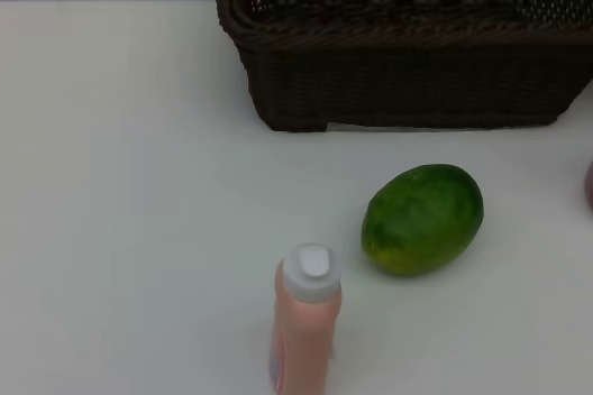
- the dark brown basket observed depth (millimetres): 478
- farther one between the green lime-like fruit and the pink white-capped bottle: green lime-like fruit
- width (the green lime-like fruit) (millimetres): 79
